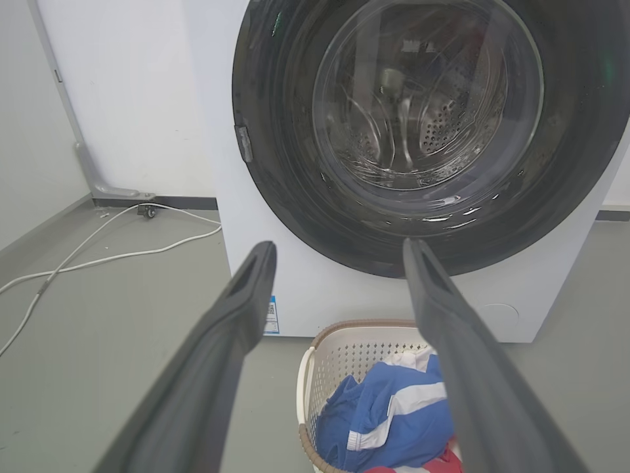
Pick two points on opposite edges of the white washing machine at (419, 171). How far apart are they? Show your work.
Physical size ≈ 59.2 cm
Opposite edges: (214, 171), (615, 171)
Size in the image = 615 - 214 = 401 px
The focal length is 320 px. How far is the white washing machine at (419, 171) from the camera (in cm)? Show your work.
Distance from the camera = focal length · physical size / size in the image = 320 · 59.2 / 401 = 47.2 cm
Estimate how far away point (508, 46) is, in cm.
39.9
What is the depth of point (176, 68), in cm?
92.2
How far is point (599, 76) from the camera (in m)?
0.36
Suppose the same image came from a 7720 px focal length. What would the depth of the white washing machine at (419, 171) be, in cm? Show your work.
Distance from the camera = focal length · physical size / size in the image = 7720 · 59.2 / 401 = 1139.7 cm
